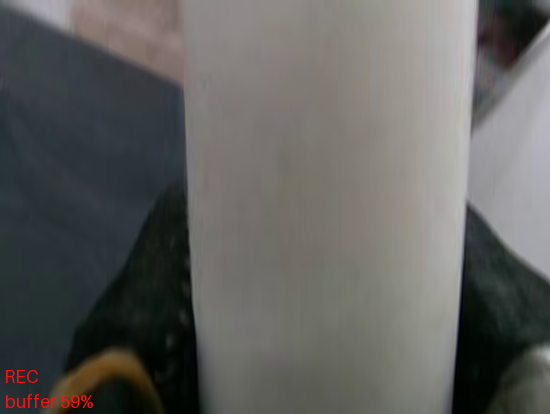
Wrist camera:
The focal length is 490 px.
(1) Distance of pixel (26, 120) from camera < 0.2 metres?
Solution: no
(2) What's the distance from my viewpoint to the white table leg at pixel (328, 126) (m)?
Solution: 0.051
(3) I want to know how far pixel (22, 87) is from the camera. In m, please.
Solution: 0.415
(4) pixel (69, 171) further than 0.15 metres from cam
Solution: yes
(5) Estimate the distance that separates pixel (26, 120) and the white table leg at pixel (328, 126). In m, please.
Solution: 0.401
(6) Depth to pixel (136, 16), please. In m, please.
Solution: 0.909
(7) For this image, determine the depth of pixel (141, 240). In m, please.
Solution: 0.070
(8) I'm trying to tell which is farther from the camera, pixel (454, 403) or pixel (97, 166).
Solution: pixel (97, 166)
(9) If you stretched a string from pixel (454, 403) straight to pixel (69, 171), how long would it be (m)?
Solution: 0.362
